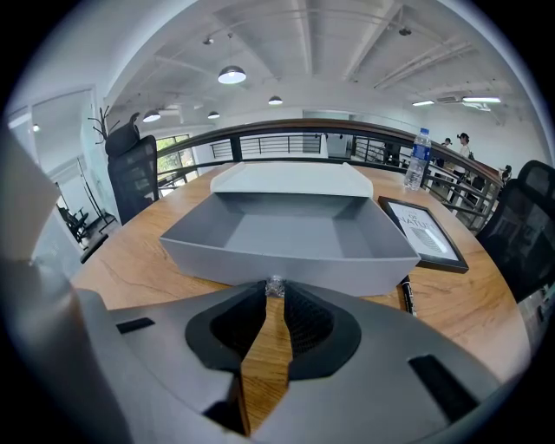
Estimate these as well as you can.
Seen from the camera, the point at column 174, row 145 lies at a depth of 891 mm.
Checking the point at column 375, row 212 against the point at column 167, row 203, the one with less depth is the point at column 375, row 212.
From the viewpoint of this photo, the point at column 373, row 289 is 109 mm away.
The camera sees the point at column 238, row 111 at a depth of 4708 mm.
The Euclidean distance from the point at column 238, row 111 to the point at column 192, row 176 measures 3589 mm.
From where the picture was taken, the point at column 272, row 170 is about 244 mm away.
